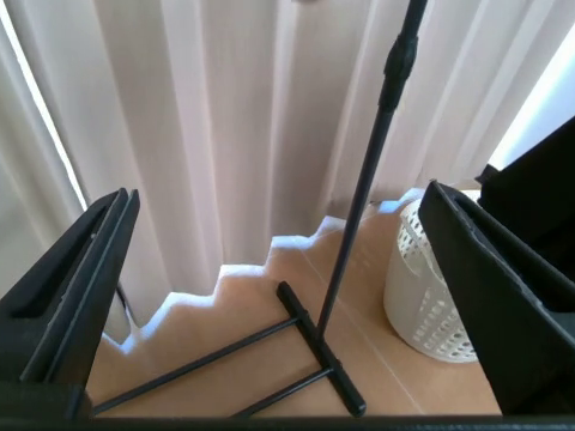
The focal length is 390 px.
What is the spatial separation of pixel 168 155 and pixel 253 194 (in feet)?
0.95

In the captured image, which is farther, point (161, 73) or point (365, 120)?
point (365, 120)

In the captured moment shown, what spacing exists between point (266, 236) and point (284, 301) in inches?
8.22

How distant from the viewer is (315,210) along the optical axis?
123.0 centimetres

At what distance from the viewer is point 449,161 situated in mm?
1476

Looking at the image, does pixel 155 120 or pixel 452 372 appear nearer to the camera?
pixel 155 120

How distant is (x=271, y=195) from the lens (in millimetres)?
1020

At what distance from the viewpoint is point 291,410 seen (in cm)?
98.2

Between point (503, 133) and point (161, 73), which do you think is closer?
point (161, 73)

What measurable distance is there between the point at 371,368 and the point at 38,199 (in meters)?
0.91

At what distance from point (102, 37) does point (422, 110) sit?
88.8 centimetres

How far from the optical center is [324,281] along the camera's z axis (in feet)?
4.17

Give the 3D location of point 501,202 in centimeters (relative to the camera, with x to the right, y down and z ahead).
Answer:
(33.6, -2.0, 65.4)

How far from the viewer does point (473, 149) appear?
1497 mm

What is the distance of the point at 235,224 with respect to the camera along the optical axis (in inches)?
43.11

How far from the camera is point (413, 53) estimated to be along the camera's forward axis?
50.7cm

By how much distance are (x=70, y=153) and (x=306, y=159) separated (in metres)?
0.61

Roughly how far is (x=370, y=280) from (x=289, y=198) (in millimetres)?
387

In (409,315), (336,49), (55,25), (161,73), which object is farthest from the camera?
(409,315)

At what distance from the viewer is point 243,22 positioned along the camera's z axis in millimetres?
690

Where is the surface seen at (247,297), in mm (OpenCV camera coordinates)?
(-126, 252, 1205)

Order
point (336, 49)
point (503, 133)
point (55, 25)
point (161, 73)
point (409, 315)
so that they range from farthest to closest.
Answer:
point (503, 133), point (409, 315), point (336, 49), point (161, 73), point (55, 25)

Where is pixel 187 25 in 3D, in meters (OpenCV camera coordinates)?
(-0.168, -0.318, 0.643)
